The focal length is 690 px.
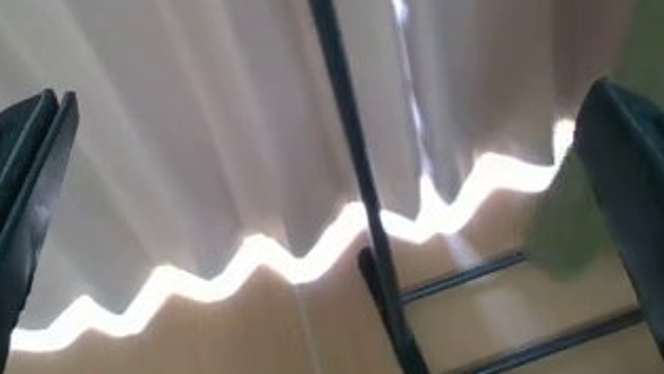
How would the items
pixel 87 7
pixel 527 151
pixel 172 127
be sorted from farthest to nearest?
pixel 527 151, pixel 172 127, pixel 87 7

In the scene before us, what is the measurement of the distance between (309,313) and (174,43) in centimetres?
57.0

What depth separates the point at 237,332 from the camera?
1268 millimetres

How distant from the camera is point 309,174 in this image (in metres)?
1.19

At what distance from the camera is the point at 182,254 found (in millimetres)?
1249

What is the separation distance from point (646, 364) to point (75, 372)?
977mm

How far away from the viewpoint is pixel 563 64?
44.96 inches

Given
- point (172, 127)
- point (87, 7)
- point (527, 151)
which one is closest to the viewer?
point (87, 7)

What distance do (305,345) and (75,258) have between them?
42.8cm

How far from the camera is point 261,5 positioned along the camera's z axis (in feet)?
2.98

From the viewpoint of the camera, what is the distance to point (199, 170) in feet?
3.65

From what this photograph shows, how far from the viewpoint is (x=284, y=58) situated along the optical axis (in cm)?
99.6

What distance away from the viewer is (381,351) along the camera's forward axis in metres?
1.20

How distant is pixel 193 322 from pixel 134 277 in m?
0.14

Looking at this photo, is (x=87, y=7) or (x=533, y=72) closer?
(x=87, y=7)

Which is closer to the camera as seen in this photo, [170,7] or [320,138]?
[170,7]

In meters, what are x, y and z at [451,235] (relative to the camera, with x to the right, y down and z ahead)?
(0.211, 0.087, 1.304)

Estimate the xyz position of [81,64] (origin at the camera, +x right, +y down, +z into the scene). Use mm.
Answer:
(-329, -159, 861)

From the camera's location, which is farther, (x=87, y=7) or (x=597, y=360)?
(x=597, y=360)

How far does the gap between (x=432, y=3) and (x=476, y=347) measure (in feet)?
1.88

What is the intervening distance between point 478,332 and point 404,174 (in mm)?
289

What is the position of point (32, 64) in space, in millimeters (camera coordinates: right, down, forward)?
(-403, -164, 879)

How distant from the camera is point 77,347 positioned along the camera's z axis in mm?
1313
